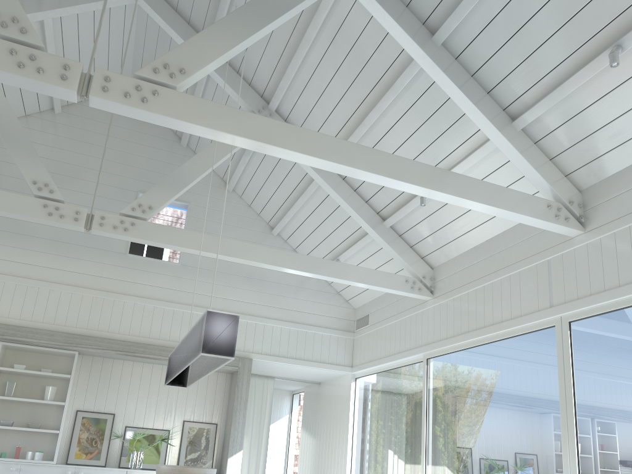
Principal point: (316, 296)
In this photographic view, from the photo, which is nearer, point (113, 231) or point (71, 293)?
point (113, 231)

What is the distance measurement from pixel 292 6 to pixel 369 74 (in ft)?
4.63

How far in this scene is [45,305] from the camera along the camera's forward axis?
7.21 m

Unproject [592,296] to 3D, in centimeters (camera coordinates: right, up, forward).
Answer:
(226, 0, 444)

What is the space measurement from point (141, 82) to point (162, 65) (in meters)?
0.20

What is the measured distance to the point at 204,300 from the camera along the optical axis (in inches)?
315

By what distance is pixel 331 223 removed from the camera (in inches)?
297

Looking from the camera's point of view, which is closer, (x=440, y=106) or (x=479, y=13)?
(x=479, y=13)

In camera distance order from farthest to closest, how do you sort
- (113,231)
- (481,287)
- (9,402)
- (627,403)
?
(9,402) → (481,287) → (113,231) → (627,403)

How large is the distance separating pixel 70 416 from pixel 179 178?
3.70 m

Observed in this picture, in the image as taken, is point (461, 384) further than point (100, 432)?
No

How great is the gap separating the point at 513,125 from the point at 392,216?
2.08 metres

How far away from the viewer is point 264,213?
28.1 feet

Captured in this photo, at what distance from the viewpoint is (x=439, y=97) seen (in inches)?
197

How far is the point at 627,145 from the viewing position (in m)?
4.23

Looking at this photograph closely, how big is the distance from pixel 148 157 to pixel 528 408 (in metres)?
6.37

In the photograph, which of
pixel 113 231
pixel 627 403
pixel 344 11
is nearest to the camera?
pixel 627 403

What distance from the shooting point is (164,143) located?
8389 mm

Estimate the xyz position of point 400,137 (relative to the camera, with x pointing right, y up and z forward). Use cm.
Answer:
(87, 165, 564)

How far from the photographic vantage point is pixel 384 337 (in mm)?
7780

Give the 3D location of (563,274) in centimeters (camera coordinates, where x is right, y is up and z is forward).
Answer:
(218, 19, 479)

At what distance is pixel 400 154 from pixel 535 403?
286 cm

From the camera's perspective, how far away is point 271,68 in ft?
20.0
